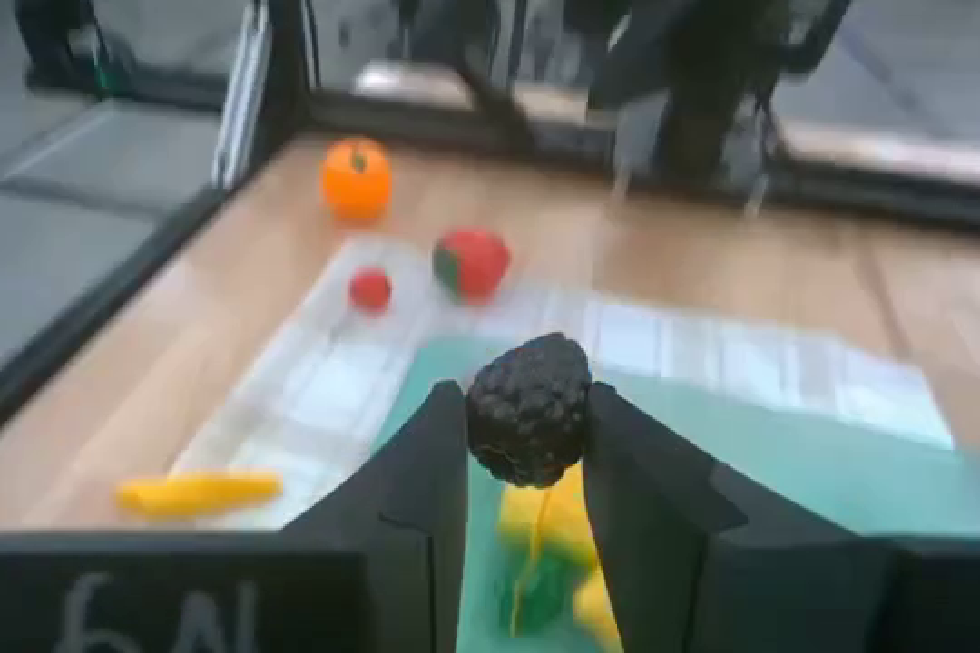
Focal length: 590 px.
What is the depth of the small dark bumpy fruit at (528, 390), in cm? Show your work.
True size ≈ 2.8 cm
Opposite edges: (521, 485), (532, 339)
Size in the image = √((532 - 521)² + (485 - 339)²) = 146 px
Distance = focal length × true size / size in the image = 590 × 2.8 / 146 = 11.3 cm
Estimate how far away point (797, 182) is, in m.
0.49
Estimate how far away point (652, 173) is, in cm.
48.5
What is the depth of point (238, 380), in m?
0.32
